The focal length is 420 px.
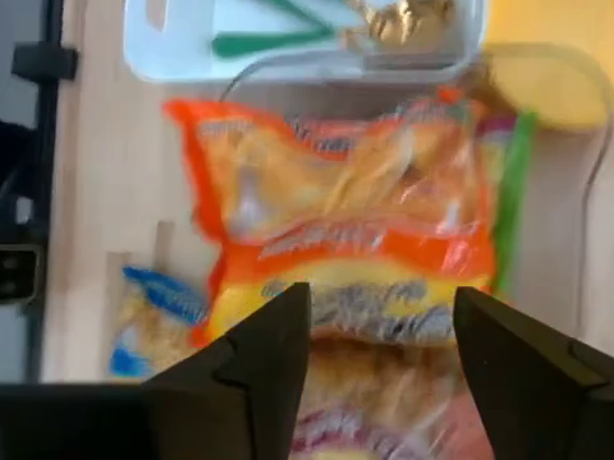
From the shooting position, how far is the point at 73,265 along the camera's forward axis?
35.2cm

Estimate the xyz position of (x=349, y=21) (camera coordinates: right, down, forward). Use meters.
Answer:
(0.029, -0.142, 0.279)

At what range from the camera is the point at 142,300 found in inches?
11.77

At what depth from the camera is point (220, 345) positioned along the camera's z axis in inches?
2.86

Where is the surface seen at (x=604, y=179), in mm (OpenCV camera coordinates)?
(183, -31, 238)

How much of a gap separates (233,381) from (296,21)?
0.936 feet

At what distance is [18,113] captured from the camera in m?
0.373

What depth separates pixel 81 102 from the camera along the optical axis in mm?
354

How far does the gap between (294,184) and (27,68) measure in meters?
0.317

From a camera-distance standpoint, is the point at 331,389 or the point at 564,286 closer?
the point at 331,389

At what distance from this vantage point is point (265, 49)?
297 millimetres

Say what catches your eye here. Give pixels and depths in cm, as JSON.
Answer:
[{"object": "orange pack", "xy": [346, 210], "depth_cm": 16.3}]

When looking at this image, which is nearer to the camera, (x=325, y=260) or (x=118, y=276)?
(x=325, y=260)

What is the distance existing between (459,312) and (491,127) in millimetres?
118

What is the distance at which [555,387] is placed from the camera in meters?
0.060

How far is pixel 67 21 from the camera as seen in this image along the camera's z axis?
36.1 centimetres

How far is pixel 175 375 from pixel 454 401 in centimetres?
15.9

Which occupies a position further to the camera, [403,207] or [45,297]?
[45,297]
